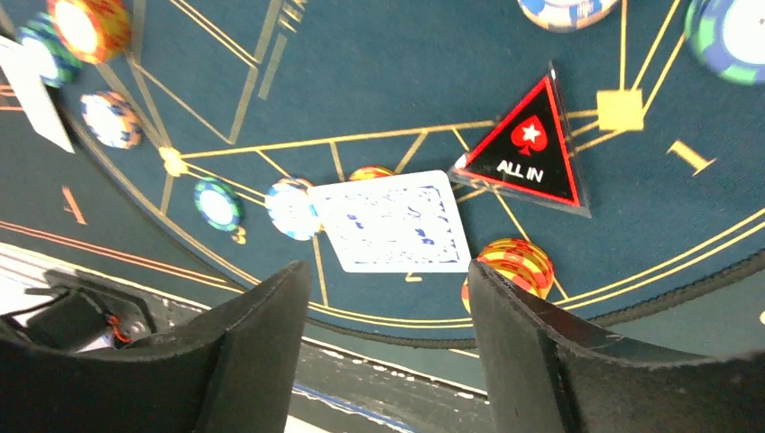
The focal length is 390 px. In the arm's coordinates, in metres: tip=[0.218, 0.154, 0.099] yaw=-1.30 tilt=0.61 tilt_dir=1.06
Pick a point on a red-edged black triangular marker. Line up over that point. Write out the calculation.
Red-edged black triangular marker: at (519, 161)
Spot straight below the gripper: (446, 223)
Gap right in the image: about 0.034 m
Gap up in the image: about 0.038 m
Image right, in the arm's axes = (cos(yaw), sin(yaw)) = (cos(-1.30), sin(-1.30)) = (0.267, -0.964)
Image up, in the arm's axes = (-sin(yaw), cos(yaw)) = (0.964, 0.267)
Move = gap right * image right + gap up * image up = 0.034 * (0.267, -0.964) + 0.038 * (0.964, 0.267) = (0.046, -0.023) m
New position = tip + move = (0.218, 0.154) + (0.046, -0.023) = (0.264, 0.131) m
Distance to move = sqrt(0.046^2 + (-0.023)^2) = 0.051 m
Already lined up (within 0.02 m)? 0.051 >= 0.02, so no
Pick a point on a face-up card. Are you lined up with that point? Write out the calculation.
Face-up card: at (389, 216)
Spot straight below the gripper: (446, 223)
Gap right in the image: about -0.034 m
Gap up in the image: about -0.002 m
Image right, in the arm's axes = (cos(yaw), sin(yaw)) = (cos(-1.30), sin(-1.30)) = (0.267, -0.964)
Image up, in the arm's axes = (-sin(yaw), cos(yaw)) = (0.964, 0.267)
Move = gap right * image right + gap up * image up = -0.034 * (0.267, -0.964) + (-0.002) * (0.964, 0.267) = (-0.011, 0.032) m
New position = tip + move = (0.218, 0.154) + (-0.011, 0.032) = (0.207, 0.186) m
Distance to move = sqrt((-0.011)^2 + 0.032^2) = 0.034 m
Lined up (within 0.02 m)? 0.034 >= 0.02, so no
